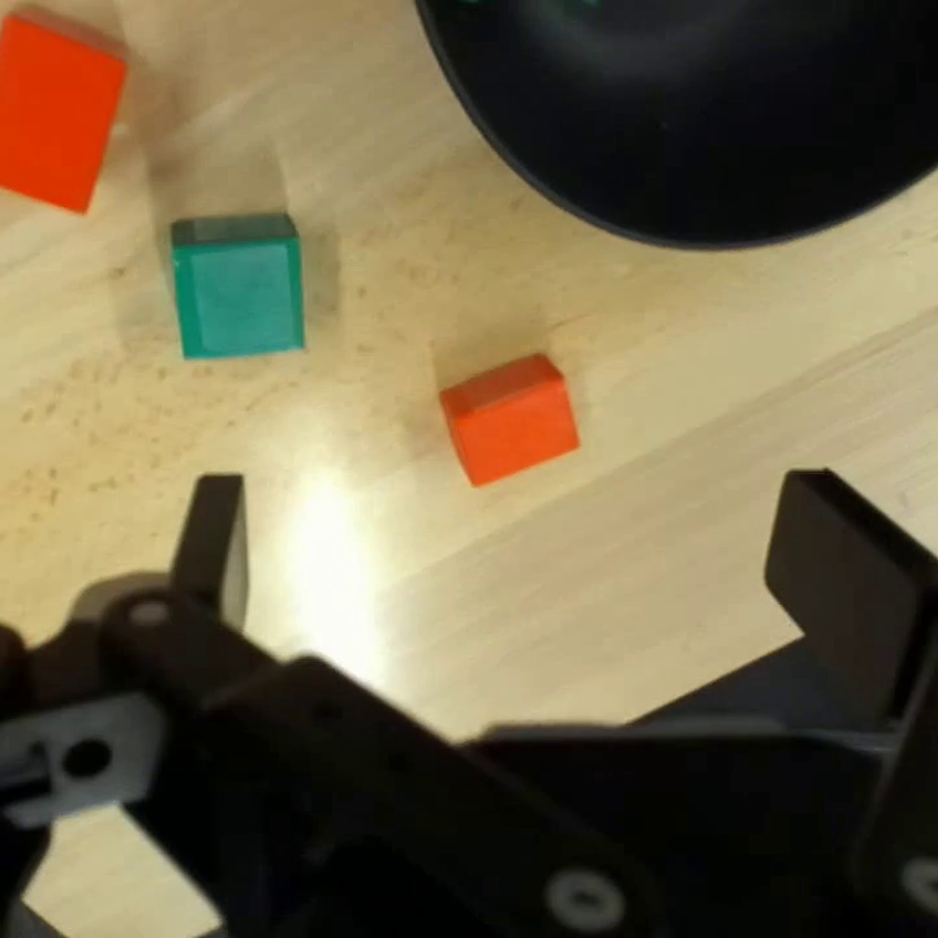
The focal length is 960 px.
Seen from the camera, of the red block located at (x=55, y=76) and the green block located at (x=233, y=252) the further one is the green block.
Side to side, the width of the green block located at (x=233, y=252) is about 33 millimeters.
